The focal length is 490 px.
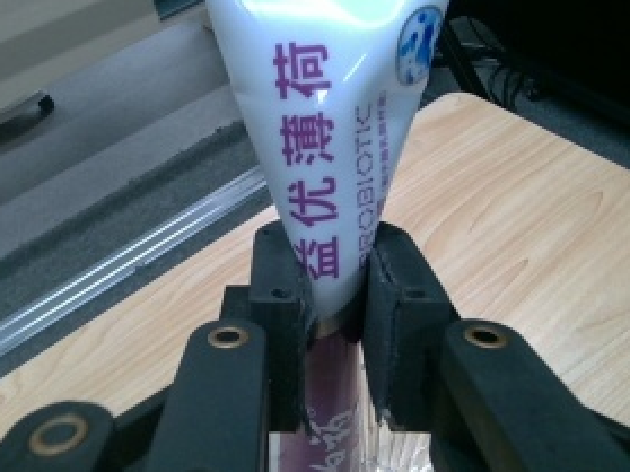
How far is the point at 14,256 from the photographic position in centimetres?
125.5

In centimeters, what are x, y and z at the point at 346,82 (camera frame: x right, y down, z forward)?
(0.5, -2.3, 7.4)

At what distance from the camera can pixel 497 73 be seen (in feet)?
5.140

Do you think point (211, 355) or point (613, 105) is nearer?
point (211, 355)

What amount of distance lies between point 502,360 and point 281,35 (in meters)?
0.056

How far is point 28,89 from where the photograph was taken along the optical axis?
114.4 centimetres

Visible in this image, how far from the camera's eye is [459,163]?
1.474ft

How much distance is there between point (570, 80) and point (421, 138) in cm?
108.2

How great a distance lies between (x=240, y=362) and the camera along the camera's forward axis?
2.61 inches

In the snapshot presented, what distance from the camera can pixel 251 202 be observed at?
1319 mm

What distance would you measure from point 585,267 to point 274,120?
0.355 meters

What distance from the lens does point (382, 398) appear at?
3.36 inches

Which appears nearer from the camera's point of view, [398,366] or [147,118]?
[398,366]

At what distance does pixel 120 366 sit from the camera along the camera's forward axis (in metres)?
0.347

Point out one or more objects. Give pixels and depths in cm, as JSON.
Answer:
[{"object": "tube", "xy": [335, 109], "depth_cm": 7.6}]

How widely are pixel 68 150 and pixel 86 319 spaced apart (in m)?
0.680

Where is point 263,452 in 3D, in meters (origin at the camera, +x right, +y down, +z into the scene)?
(-0.006, 0.024, 0.054)
